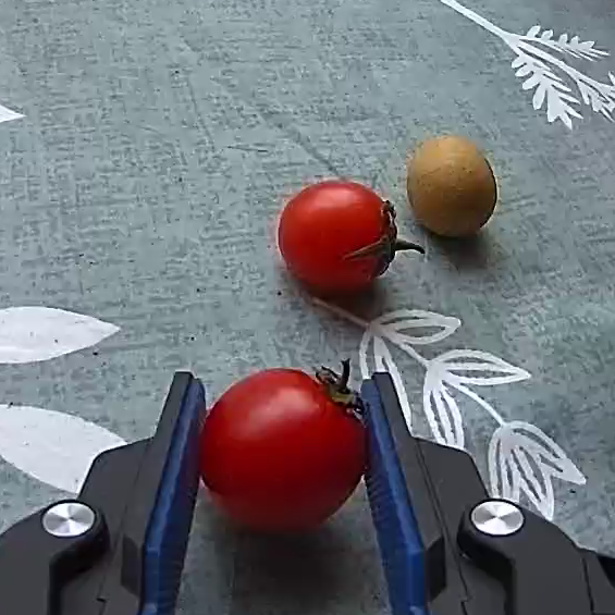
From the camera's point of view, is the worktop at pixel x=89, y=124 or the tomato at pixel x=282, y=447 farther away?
The worktop
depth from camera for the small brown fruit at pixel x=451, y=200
Around 17 cm
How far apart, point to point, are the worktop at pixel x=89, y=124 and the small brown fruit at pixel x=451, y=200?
Around 11 cm
